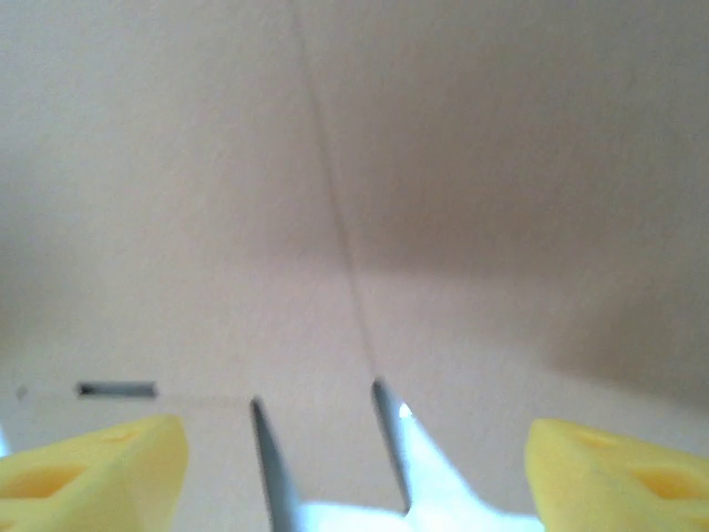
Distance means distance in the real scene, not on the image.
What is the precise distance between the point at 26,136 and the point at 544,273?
0.219 metres

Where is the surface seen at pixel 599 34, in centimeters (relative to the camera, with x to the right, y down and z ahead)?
(5.6, -5.4, 9.9)

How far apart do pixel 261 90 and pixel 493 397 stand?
11.8 cm

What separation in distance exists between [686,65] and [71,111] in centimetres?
20.6

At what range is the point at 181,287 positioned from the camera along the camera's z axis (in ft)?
0.559

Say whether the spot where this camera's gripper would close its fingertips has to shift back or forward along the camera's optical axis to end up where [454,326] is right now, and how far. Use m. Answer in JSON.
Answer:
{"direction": "forward", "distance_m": 0.034}

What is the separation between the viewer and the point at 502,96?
0.110 meters

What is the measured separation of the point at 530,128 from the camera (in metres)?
0.109

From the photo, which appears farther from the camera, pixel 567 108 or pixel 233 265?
pixel 233 265

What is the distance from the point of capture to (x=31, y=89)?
0.183 m

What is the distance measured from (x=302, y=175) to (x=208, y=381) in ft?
0.307

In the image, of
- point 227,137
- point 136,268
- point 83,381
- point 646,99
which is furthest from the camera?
point 83,381

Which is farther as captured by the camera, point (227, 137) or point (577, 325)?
point (227, 137)

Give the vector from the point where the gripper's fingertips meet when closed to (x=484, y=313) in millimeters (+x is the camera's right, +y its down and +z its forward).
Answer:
(36, -24, 30)

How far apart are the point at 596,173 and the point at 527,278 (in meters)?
0.031

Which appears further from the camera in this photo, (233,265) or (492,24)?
(233,265)

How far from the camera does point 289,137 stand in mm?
137

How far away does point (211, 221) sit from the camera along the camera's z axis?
0.516 feet

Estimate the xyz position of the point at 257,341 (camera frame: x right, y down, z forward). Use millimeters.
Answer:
(-35, 26, 160)

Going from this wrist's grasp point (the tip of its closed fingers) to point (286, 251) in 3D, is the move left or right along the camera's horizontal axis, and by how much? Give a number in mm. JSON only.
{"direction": "left", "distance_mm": 23}

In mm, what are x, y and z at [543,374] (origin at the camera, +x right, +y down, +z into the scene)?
(52, 29, 120)

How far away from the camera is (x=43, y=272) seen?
207 millimetres

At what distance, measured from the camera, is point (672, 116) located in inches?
3.79

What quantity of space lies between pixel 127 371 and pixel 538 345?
0.173 meters

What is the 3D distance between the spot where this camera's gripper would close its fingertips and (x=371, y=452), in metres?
0.062

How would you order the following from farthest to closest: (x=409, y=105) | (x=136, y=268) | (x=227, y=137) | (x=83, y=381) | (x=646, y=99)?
(x=83, y=381), (x=136, y=268), (x=227, y=137), (x=409, y=105), (x=646, y=99)

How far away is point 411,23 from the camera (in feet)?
0.377
